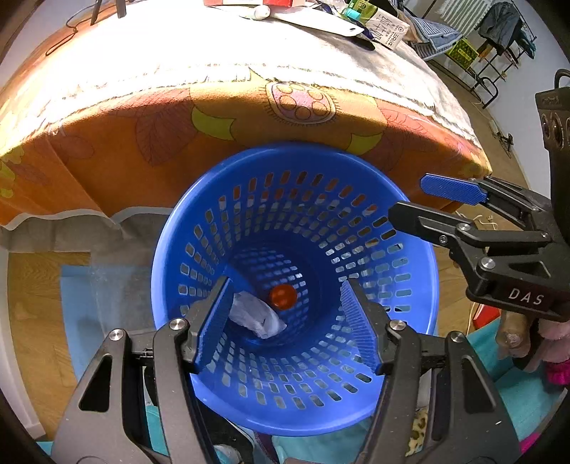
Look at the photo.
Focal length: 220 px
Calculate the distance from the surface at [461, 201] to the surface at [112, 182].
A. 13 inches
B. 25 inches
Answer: A
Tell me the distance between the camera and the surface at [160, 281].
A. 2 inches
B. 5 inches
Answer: B
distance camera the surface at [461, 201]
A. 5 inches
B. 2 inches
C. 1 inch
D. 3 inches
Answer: A
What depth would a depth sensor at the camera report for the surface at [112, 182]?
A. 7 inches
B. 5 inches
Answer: A
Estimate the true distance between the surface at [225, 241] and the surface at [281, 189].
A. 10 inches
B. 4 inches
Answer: B
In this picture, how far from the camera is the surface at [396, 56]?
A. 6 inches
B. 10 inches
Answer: B
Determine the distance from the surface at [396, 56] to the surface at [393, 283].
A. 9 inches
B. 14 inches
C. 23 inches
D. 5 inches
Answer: B
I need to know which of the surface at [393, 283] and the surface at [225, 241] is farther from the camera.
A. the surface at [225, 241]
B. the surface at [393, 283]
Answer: A
